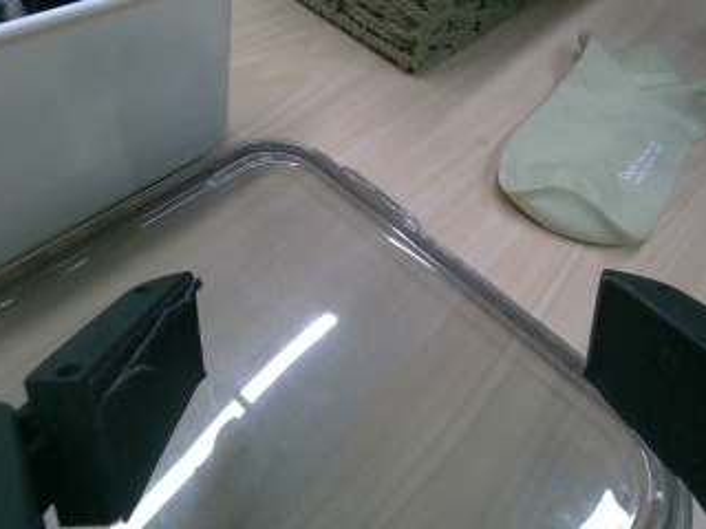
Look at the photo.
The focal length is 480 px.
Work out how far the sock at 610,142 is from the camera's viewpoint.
~10 in
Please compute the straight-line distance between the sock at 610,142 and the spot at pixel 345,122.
~5 in
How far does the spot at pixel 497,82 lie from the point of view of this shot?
~10 in
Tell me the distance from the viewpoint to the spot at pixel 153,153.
~7 in
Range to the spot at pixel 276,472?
~5 in
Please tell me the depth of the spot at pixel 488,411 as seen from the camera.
~6 in
